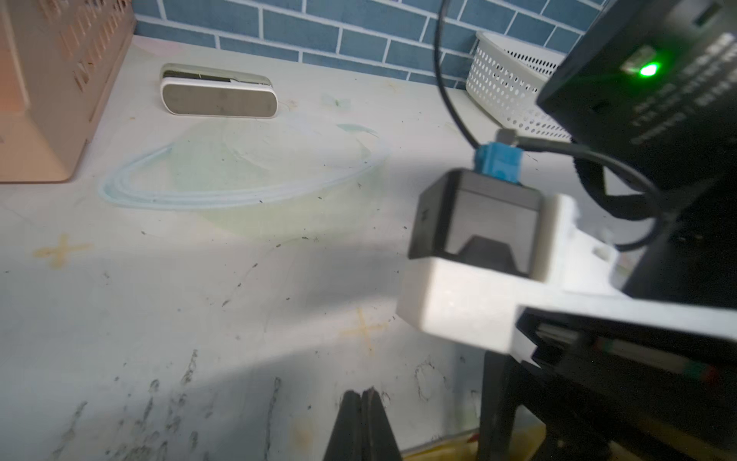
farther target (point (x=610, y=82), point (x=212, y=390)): point (x=212, y=390)
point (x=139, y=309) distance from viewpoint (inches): 6
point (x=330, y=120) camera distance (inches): 13
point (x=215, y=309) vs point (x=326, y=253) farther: point (x=326, y=253)
